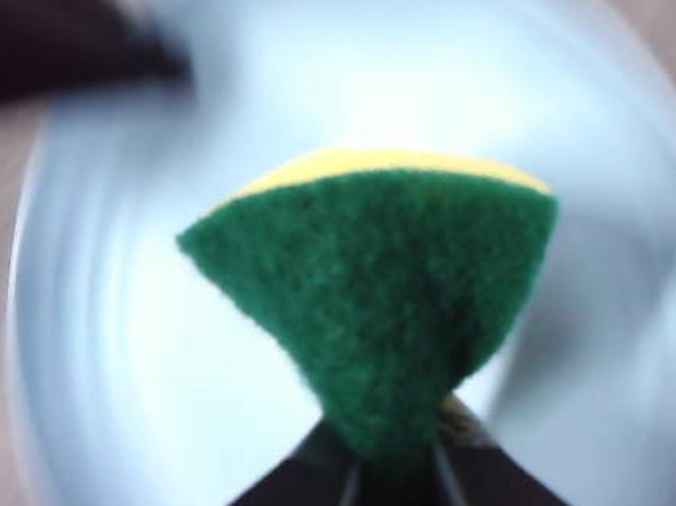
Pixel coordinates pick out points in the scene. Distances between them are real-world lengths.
straight-line distance the spot at (11, 440) to the spot at (505, 220) - 316mm.
straight-line distance the spot at (331, 260) to the spot at (270, 461) - 168mm.
straight-line distance the spot at (339, 359) to the spot at (215, 260) - 24mm.
nearest to cam (the spot at (11, 440)|the spot at (270, 461)) - The spot at (270, 461).
